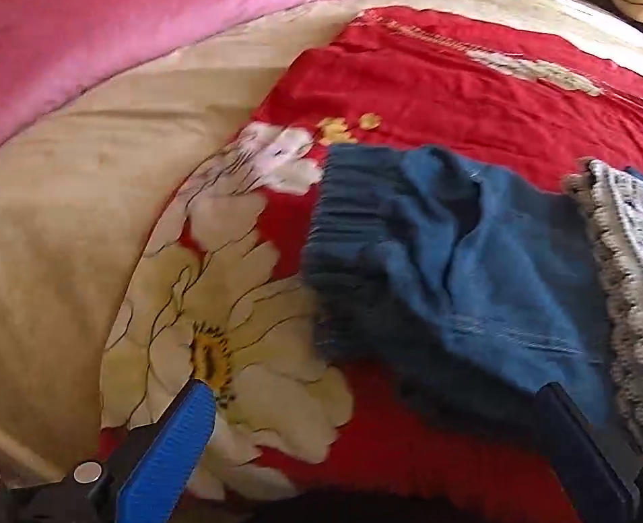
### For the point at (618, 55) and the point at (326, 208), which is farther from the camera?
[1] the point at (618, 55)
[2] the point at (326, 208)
1

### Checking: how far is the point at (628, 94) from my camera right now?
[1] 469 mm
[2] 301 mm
1

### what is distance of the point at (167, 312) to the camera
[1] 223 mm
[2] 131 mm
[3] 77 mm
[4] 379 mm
1

